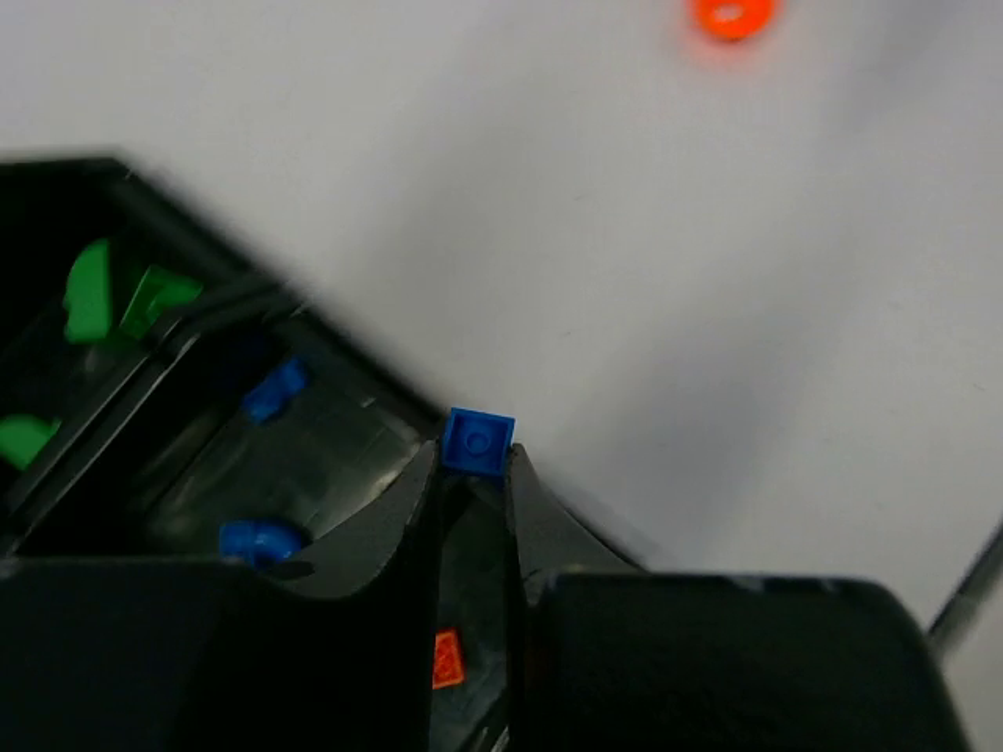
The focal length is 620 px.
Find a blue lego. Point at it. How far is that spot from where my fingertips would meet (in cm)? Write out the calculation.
Where the fingertips would meet: pixel (474, 452), depth ≈ 14.9 cm
Blue lego: pixel (478, 437), depth ≈ 14.2 cm
Ahead = object depth - fingertip depth = 14.2 - 14.9 = -0.7 cm
Right of the fingertips ≈ 0.1 cm
Down from the fingertips ≈ -0.4 cm
Distance = √(ahead² + right² + down²) = √((-0.7)² + 0.1² + (-0.4)²) = 0.8 cm
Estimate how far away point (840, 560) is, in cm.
31.3
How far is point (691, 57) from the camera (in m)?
0.342
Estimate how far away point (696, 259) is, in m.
0.330
